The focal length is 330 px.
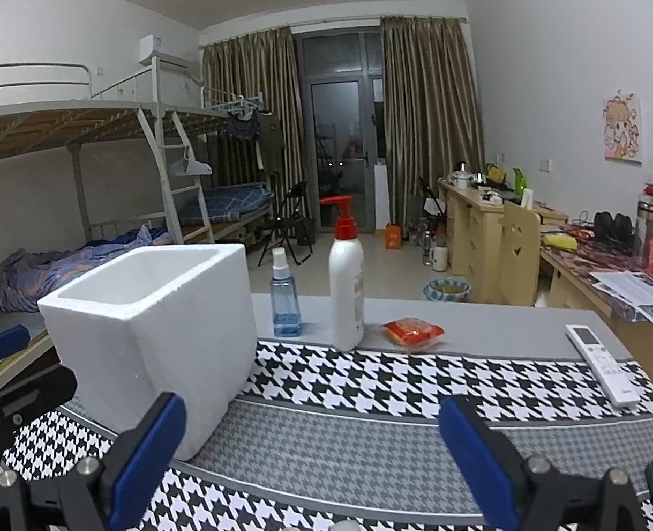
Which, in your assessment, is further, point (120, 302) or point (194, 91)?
point (194, 91)

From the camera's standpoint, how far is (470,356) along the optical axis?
0.397 m

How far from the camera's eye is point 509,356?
1.264ft

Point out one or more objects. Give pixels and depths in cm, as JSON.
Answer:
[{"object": "blue spray bottle", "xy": [285, 295], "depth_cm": 46.0}, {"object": "foam box", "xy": [151, 336], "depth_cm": 21.4}]

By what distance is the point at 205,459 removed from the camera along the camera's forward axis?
0.842 ft

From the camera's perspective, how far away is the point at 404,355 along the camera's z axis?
1.344 feet

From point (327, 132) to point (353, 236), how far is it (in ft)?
12.471

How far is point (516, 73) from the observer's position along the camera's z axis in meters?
1.995

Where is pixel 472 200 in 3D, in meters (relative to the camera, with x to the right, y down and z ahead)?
(0.894, -0.417, 1.855)

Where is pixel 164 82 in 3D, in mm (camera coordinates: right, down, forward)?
(-1799, -2163, 3024)

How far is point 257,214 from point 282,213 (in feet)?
1.726

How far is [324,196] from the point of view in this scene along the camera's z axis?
4.105 meters

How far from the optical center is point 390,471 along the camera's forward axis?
24.1cm

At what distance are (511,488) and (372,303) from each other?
1.662ft

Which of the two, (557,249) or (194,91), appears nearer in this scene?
(557,249)

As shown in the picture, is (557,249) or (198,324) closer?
(198,324)

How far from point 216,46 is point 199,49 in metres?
0.268

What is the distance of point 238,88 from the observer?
366.5cm
